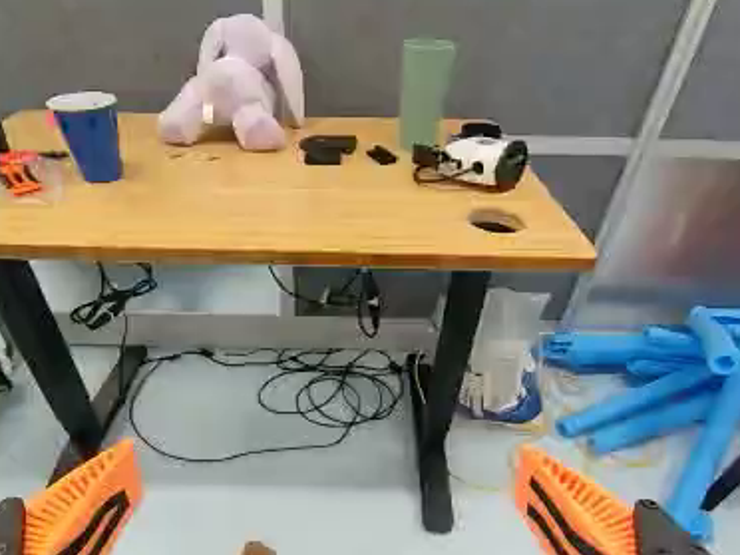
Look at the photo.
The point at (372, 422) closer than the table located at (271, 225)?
nope
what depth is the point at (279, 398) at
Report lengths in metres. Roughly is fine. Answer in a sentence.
The depth of the point at (279, 398) is 1.31 m.
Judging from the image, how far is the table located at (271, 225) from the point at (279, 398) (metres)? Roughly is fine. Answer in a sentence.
The real-world distance between the table located at (271, 225) and the point at (279, 398) is approximately 0.76 m.
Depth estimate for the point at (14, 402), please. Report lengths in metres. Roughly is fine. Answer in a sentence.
The camera is separated from the point at (14, 402) by 1.23 m.
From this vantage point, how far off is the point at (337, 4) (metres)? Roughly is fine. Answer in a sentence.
The camera depth at the point at (337, 4) is 1.06 m.
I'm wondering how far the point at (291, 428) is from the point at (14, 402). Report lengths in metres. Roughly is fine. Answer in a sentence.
The point at (14, 402) and the point at (291, 428) are 0.80 m apart.
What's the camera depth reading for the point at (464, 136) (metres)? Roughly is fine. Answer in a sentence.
The distance from the camera to the point at (464, 136) comes out to 0.99 m.
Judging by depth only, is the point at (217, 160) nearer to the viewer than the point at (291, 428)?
yep
